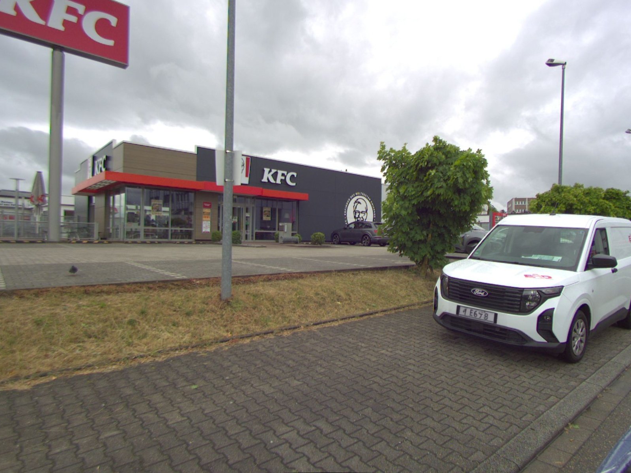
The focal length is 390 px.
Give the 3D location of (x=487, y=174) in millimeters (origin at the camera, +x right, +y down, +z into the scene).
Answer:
(3623, -1252, 8082)

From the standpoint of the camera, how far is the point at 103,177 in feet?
65.1

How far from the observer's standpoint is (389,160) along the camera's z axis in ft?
29.3

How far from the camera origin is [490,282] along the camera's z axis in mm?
4642

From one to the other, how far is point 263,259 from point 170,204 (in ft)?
46.4

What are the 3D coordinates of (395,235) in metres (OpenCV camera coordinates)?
(1.74, -0.03, 8.44)

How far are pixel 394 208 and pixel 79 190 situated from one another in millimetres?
24750

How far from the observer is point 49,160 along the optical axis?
1872cm

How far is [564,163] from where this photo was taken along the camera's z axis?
14.4 m

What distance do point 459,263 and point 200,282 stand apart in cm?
384

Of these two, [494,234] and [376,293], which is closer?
[494,234]

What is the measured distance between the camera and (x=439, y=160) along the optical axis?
25.9 ft

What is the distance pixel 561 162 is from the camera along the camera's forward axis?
14440mm

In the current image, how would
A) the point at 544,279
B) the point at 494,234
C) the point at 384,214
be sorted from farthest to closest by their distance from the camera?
the point at 384,214 → the point at 494,234 → the point at 544,279

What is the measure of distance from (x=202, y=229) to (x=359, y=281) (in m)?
18.3

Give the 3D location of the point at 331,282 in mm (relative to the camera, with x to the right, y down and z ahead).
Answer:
(307, 839, 7371)

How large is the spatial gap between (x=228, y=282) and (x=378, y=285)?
3.12m

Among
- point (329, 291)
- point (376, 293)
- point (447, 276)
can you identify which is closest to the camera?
point (447, 276)

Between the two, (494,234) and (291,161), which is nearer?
(494,234)

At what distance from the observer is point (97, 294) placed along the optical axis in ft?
16.9

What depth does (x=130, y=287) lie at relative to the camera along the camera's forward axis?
547cm

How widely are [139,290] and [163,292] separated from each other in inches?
11.9

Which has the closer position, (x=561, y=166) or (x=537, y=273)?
(x=537, y=273)
